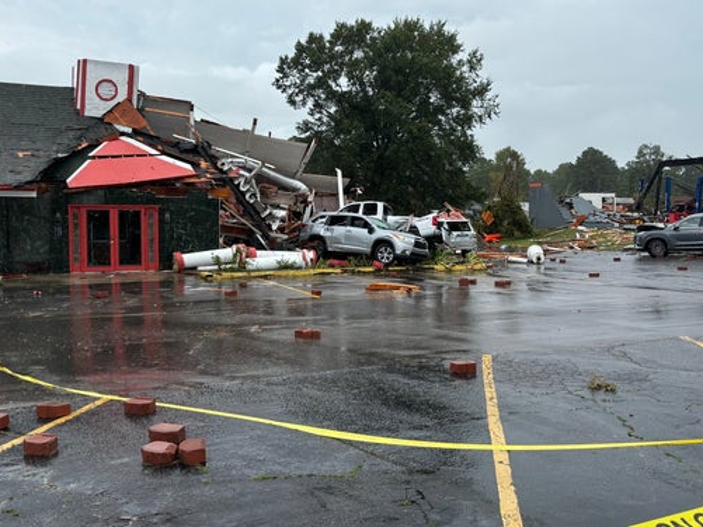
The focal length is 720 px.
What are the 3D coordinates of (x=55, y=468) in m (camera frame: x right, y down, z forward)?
(-1.96, 1.36, 4.73)

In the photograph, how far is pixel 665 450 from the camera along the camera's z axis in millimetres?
5052

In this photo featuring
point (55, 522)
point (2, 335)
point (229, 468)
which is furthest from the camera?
point (2, 335)

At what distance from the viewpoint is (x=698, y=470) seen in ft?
15.2

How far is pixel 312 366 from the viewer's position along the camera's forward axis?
8.12 m

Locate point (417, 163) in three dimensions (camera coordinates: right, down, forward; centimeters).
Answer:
(459, -699, 5009)

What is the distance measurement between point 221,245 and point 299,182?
7.26 metres

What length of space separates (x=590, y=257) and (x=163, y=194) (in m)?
18.1

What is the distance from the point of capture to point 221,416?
236 inches

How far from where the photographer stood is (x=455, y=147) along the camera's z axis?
51442 millimetres

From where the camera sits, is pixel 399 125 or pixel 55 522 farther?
pixel 399 125

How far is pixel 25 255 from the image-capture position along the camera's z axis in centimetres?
2217

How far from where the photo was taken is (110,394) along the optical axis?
22.6 feet

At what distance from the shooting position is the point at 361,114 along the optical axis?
166 feet

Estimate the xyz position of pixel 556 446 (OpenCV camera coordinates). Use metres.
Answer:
(1.47, 1.31, 5.16)

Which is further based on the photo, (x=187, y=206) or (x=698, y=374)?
(x=187, y=206)

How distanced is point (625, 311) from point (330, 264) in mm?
12356

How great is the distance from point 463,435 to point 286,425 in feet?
4.57

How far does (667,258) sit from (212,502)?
28208mm

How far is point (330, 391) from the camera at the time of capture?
22.6 feet

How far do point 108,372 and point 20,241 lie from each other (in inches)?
636

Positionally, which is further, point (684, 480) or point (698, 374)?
point (698, 374)

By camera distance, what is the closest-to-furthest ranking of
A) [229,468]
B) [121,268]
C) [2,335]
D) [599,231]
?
[229,468] < [2,335] < [121,268] < [599,231]
